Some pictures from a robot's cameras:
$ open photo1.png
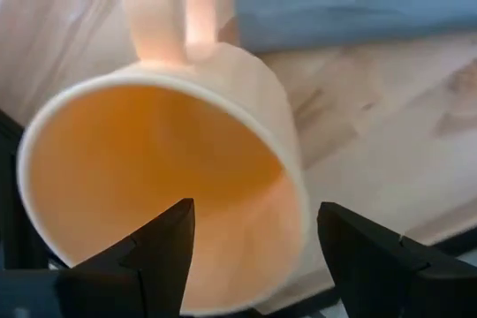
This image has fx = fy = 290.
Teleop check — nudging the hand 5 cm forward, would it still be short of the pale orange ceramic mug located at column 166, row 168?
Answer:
yes
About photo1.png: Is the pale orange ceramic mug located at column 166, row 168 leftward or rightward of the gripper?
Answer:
left
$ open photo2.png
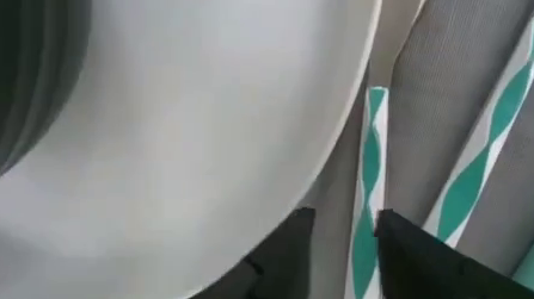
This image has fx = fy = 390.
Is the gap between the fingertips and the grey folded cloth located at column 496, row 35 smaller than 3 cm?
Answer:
no
